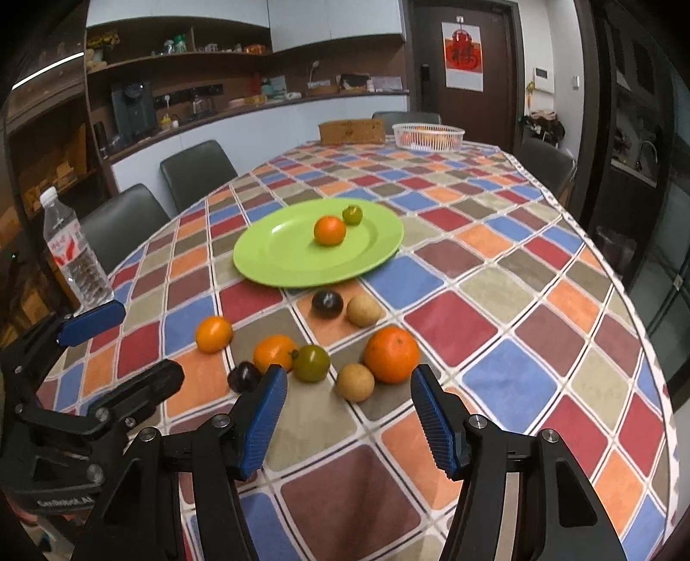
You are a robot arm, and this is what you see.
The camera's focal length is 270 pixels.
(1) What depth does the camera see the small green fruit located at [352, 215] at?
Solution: 35.4 cm.
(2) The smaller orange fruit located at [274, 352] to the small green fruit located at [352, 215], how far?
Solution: 23.2 cm.
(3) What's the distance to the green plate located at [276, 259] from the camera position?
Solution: 32.0 cm.
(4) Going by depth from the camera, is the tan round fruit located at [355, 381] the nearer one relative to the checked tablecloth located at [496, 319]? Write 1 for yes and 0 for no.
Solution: 1
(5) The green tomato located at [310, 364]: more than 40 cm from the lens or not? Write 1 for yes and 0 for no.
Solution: 0
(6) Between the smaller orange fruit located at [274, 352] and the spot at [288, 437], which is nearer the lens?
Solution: The spot at [288, 437].
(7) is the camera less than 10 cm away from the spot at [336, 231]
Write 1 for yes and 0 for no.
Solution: 0
